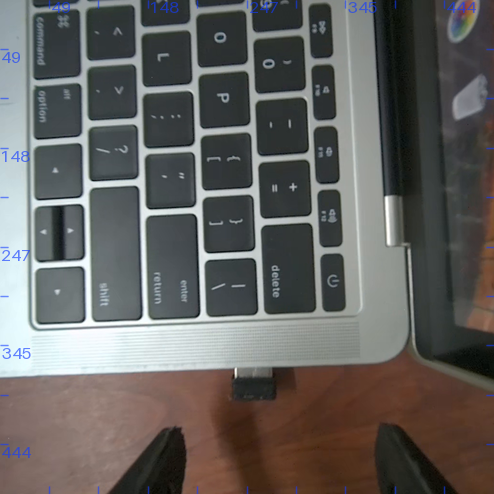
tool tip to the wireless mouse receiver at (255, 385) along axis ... 0.7in
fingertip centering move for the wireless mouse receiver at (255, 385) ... left 0.4in, then up 0.2in
